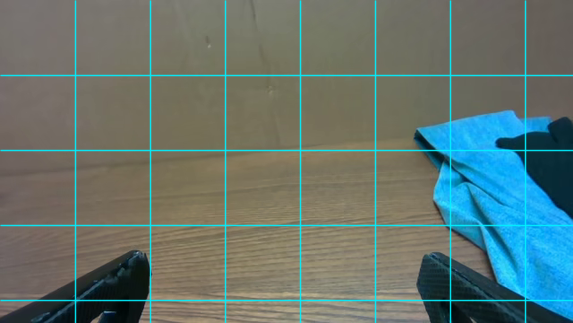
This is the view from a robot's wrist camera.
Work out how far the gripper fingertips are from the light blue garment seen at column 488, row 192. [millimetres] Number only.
352

